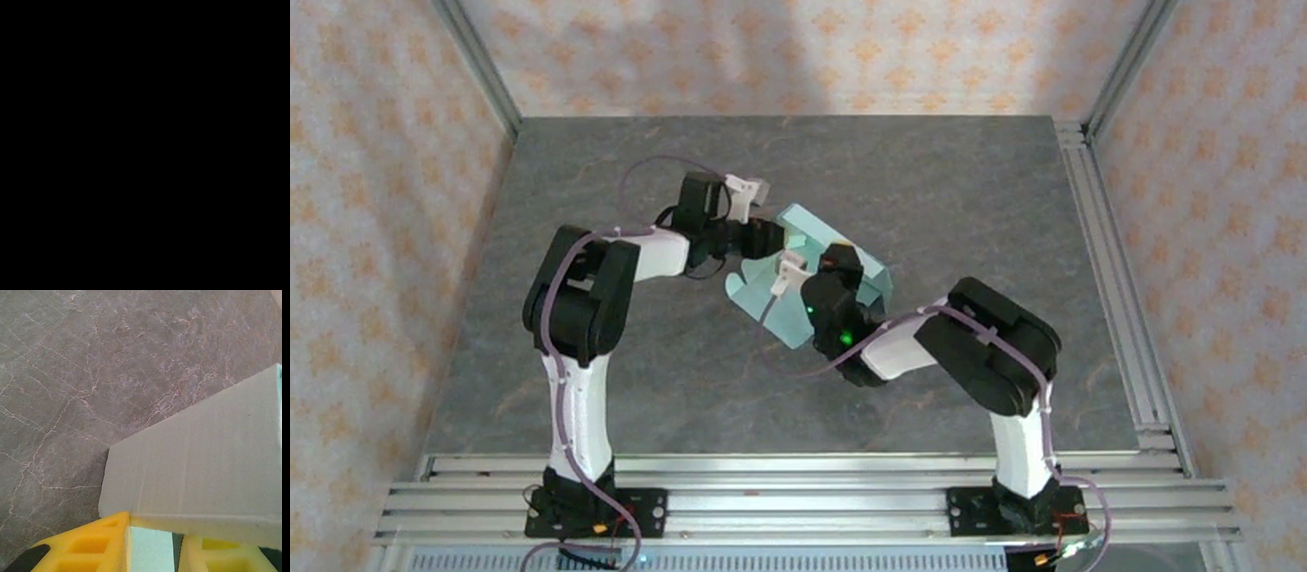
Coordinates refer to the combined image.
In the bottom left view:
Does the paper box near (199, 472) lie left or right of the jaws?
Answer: right
